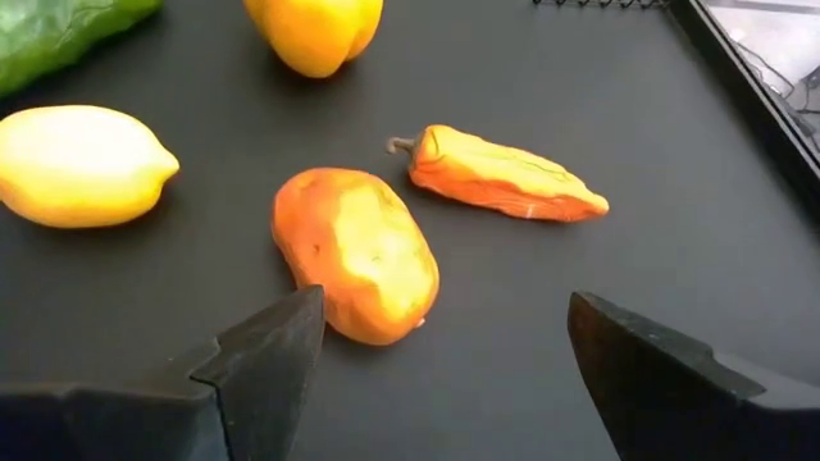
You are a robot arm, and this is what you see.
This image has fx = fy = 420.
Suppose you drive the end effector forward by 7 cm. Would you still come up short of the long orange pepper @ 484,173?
yes

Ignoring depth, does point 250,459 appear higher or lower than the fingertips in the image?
lower

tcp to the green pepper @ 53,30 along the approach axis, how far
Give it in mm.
140 mm

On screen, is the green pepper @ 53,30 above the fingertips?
yes

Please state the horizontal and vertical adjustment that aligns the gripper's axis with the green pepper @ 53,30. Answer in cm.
left: 19.7 cm, up: 7.8 cm

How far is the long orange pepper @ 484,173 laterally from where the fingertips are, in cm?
right: 3.0 cm

